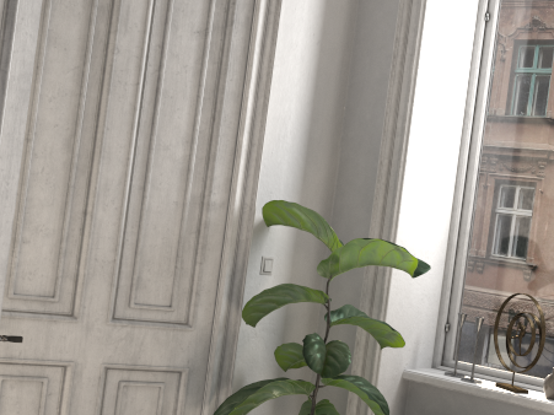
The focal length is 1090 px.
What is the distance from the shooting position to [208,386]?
4482 millimetres

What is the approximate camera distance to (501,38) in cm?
516

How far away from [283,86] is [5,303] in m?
1.50

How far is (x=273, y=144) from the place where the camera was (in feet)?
15.3

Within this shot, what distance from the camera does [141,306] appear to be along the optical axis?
14.3 feet

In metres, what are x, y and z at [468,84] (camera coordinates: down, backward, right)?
(-0.59, -5.20, 0.91)

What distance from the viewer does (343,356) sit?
422 cm

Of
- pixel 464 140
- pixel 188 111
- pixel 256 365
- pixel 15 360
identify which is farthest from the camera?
pixel 464 140

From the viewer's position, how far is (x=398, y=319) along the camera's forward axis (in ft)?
16.1

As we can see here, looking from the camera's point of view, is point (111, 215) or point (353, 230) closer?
point (111, 215)

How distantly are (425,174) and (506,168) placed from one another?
410mm

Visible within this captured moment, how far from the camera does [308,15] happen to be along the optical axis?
478cm

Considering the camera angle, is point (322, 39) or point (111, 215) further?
point (322, 39)

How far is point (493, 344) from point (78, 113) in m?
2.20

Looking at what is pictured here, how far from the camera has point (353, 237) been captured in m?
4.97

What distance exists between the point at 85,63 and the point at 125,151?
376 mm

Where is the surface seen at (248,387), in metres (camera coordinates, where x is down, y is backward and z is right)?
(0.74, -4.45, -0.12)

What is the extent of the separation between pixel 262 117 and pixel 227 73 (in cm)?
24

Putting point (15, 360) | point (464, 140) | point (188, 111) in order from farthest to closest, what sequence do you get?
point (464, 140), point (188, 111), point (15, 360)

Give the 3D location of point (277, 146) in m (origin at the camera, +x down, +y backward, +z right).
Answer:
(-0.26, -4.69, 0.00)

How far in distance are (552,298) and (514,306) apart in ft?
0.61

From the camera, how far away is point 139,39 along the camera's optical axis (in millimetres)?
4271

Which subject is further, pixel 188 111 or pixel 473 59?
pixel 473 59
